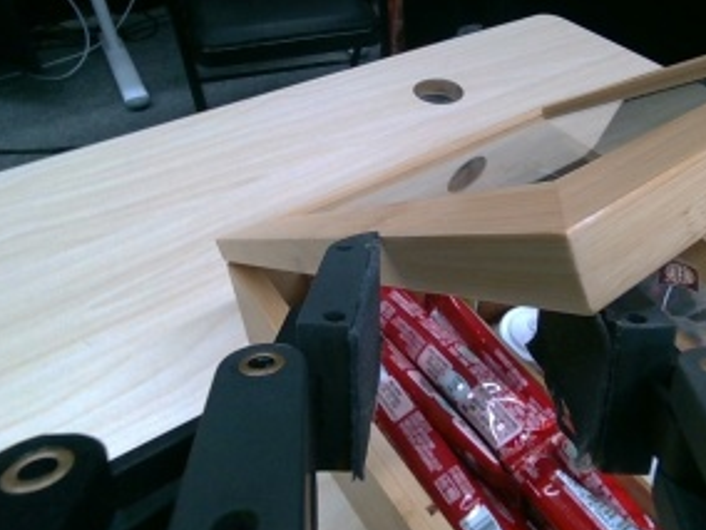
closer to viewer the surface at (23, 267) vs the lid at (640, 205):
The lid at (640, 205)
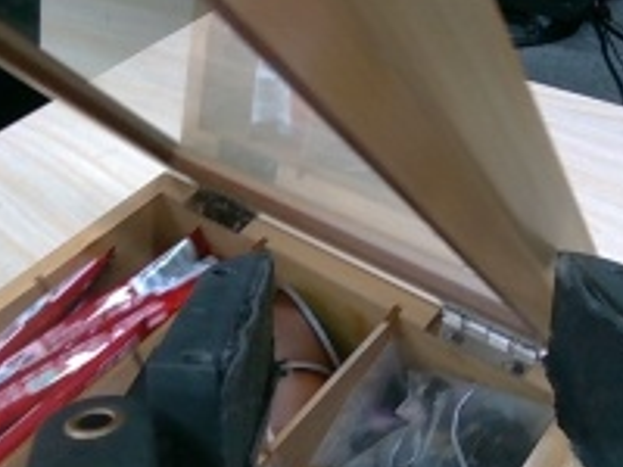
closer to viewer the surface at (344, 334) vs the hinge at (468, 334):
The hinge at (468, 334)
